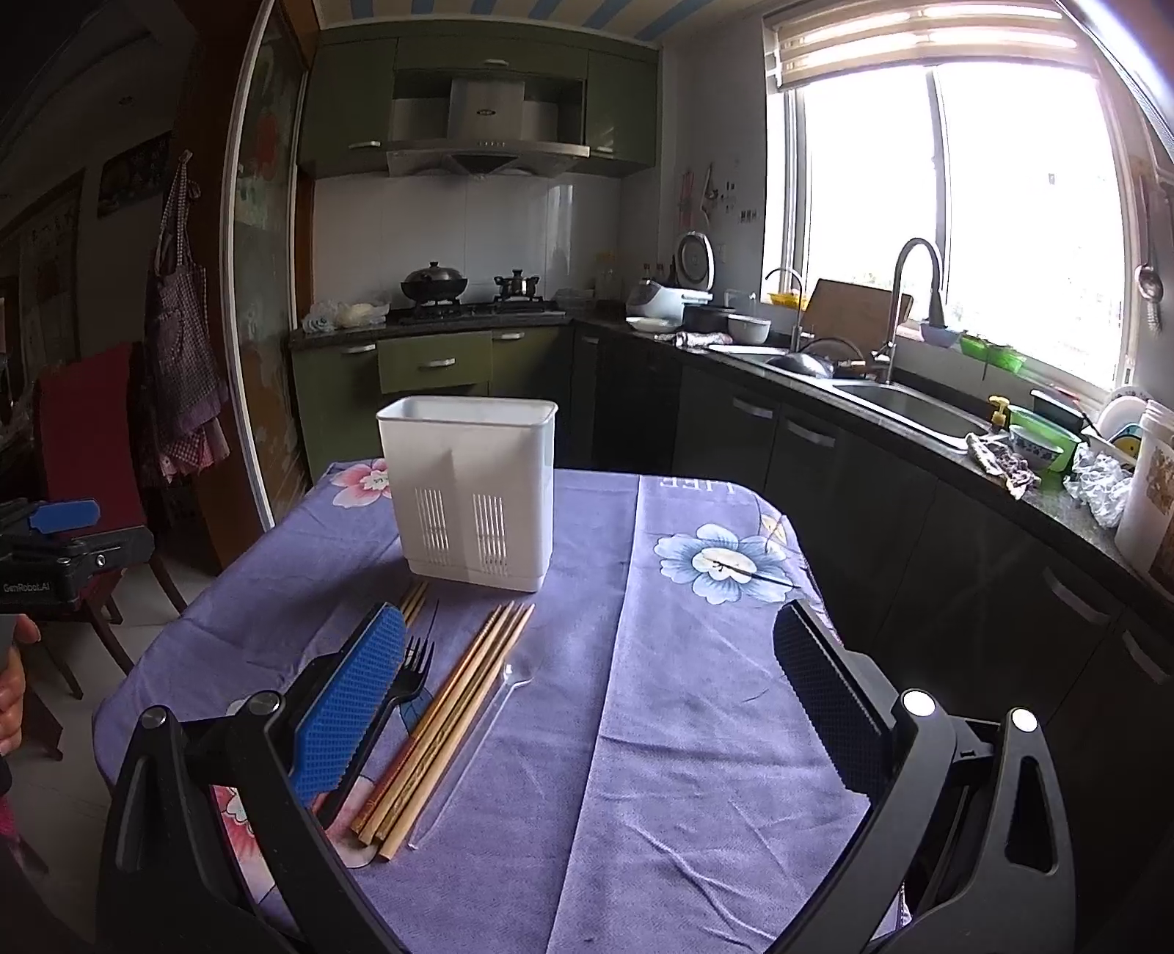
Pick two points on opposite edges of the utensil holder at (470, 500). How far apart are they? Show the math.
Real size ≈ 16.6 cm
Edges: (461, 582), (467, 397)
Size in pixels = √((467 - 461)² + (582 - 397)²) = 185 px
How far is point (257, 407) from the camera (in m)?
1.250
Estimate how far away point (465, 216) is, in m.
2.041
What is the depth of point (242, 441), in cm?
111.5
